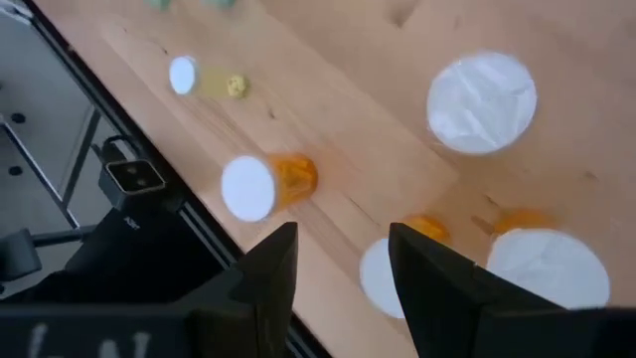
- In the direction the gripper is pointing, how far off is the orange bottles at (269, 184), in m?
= 0.093
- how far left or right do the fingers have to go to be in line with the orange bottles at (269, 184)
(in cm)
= 4.1 left
